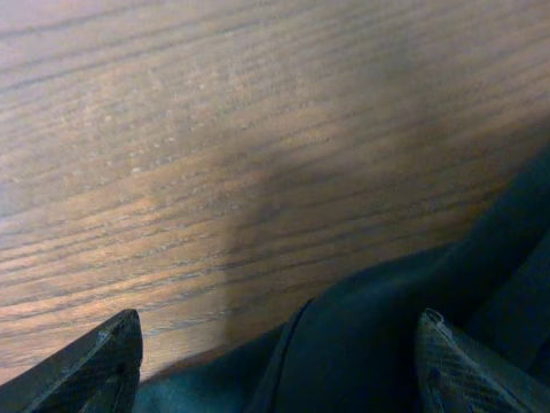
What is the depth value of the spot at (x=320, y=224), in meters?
Approx. 0.141 meters.
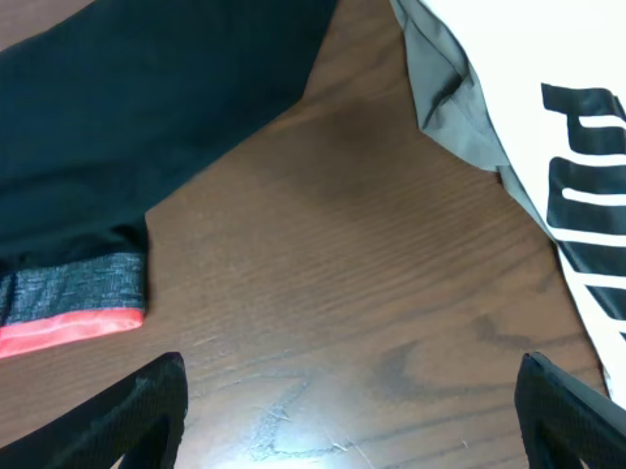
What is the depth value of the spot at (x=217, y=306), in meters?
Approx. 0.302 meters.
